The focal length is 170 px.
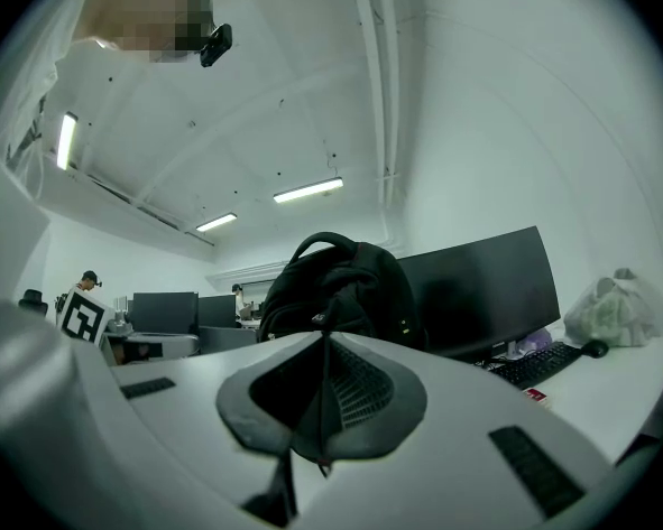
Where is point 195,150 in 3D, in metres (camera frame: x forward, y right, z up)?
(1.862, -2.109, 1.742)

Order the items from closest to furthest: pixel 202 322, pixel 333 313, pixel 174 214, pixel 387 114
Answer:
1. pixel 333 313
2. pixel 202 322
3. pixel 387 114
4. pixel 174 214

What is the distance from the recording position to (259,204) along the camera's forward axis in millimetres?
3398

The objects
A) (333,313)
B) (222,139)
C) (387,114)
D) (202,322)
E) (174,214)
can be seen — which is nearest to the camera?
(333,313)

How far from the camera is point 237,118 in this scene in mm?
1591

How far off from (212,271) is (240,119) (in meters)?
4.211

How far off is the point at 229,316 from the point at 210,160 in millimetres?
2682

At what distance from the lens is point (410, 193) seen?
2377mm

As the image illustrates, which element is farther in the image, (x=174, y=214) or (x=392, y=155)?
(x=174, y=214)

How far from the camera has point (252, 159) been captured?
2.336 meters

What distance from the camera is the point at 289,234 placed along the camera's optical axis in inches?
145.59

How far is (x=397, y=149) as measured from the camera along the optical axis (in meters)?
1.930

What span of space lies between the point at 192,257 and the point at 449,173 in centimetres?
558.3

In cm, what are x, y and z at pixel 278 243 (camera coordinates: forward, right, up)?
(374.3, -120.4, 48.1)

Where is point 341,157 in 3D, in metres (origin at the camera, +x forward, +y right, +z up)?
(2.499, 0.170, 1.784)

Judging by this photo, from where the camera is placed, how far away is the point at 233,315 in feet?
3.310

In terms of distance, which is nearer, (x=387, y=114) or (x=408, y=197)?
(x=387, y=114)

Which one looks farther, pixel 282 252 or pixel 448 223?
pixel 282 252

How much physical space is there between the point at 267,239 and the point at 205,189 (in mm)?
1729

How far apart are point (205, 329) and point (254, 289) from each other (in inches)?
139.52

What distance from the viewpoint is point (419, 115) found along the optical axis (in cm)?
128.8

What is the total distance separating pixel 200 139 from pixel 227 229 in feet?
8.799

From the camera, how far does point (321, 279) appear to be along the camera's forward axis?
1.169 feet
